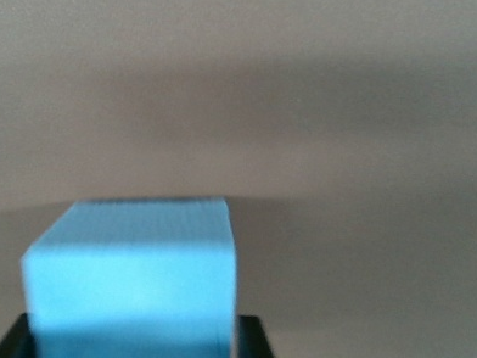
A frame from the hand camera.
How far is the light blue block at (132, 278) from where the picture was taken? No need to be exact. 136 mm
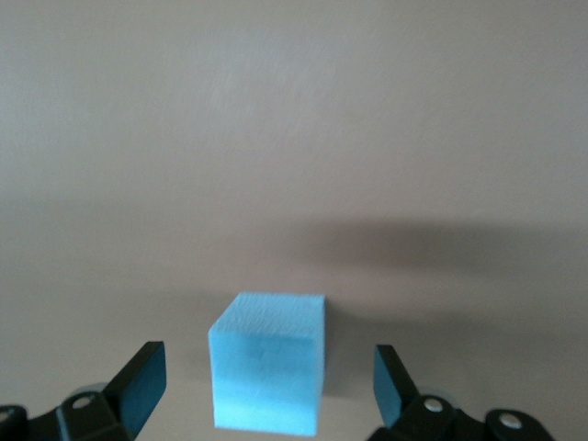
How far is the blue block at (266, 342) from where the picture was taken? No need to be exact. 185 mm
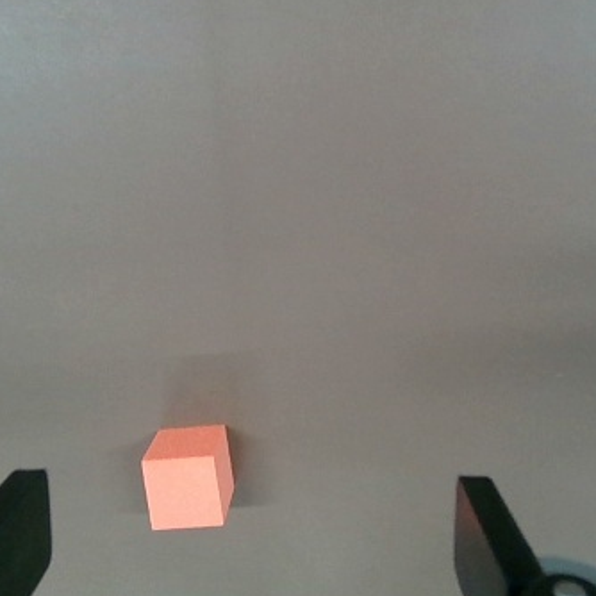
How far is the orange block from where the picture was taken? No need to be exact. 553 mm
